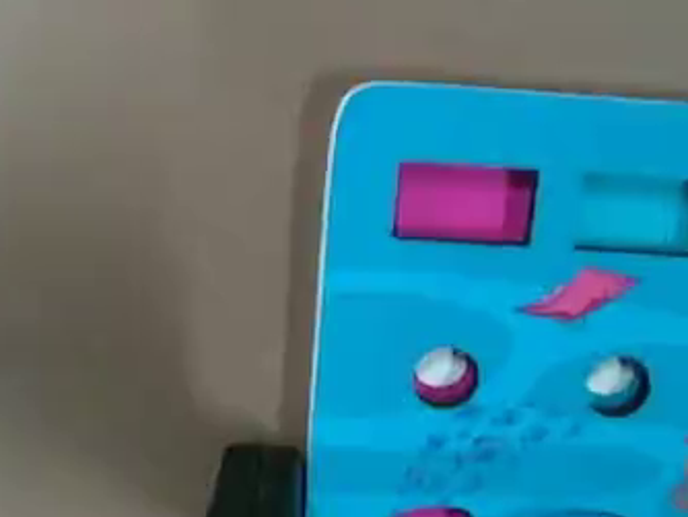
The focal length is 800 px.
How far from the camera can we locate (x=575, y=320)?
0.146 metres

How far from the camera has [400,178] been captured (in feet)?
0.457

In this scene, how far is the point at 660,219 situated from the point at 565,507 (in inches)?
2.26

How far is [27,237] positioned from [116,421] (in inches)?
1.53

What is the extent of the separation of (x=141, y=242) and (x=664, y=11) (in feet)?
0.333

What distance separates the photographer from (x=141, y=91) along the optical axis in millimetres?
138

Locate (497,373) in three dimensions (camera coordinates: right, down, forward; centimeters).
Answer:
(2.8, 2.1, 14.8)

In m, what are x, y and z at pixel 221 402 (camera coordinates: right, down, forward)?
(-0.024, 0.028, 0.153)

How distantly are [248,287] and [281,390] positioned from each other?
0.021 m

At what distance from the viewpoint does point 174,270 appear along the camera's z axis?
0.146 meters

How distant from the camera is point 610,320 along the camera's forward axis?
0.147m

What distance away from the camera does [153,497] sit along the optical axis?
0.157 metres

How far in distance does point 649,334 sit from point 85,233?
104 millimetres

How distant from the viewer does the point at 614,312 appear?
0.147 meters

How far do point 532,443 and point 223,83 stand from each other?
0.087m

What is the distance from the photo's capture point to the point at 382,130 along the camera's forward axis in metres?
0.135

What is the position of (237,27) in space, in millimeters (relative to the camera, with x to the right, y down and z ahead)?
(-18, -40, 137)

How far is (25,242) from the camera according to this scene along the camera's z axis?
0.470ft
